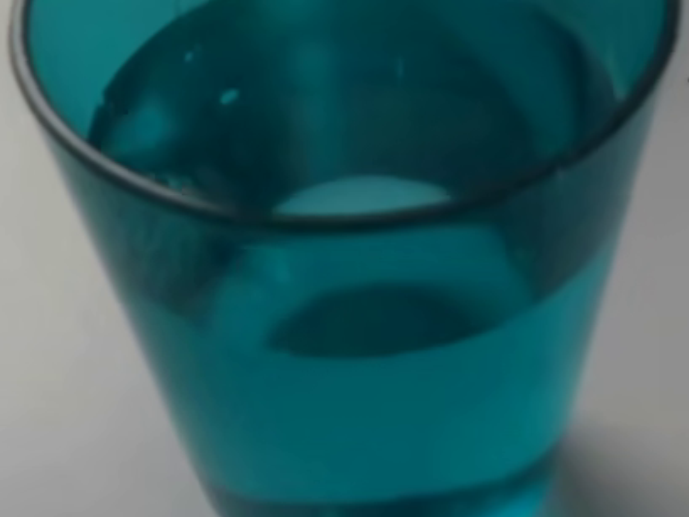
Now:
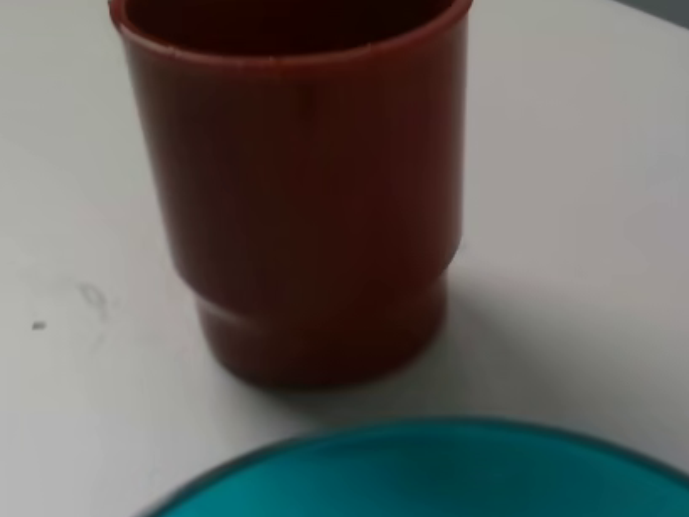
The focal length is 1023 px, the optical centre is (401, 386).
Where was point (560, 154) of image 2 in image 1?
out of view
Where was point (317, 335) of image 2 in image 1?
out of view
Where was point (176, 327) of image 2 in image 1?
out of view
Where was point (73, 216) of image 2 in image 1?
out of view
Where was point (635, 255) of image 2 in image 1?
out of view
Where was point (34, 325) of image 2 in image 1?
out of view
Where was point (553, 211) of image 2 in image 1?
out of view
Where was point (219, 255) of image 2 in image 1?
out of view
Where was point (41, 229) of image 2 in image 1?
out of view
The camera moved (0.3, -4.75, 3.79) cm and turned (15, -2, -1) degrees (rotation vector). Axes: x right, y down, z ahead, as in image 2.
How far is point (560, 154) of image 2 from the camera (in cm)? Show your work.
Match in image 1: out of view, so can't triangulate
Depth ≈ 35.0 cm
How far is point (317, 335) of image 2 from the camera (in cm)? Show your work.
Match in image 1: out of view, so can't triangulate
Depth ≈ 25.2 cm
